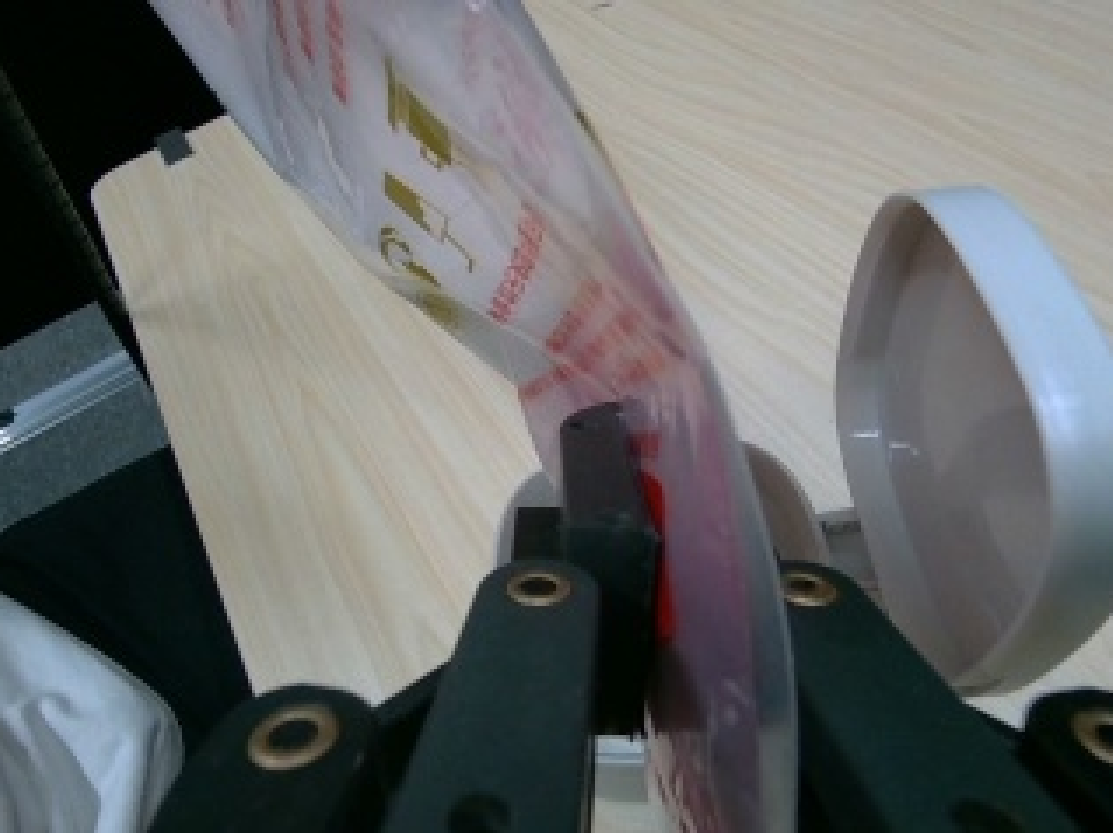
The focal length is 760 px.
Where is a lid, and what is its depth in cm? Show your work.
Location: (988, 418)
Endpoints: (919, 194), (1056, 660)
Apparent size = sqrt((1056 - 919)**2 + (660 - 194)**2) = 486 px
Real size ~ 7.0 cm
Depth = focal length * real size / apparent size = 760 * 7.0 / 486 = 10.9 cm
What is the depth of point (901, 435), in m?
0.15
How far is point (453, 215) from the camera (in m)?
0.14
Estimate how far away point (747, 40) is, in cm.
47.9
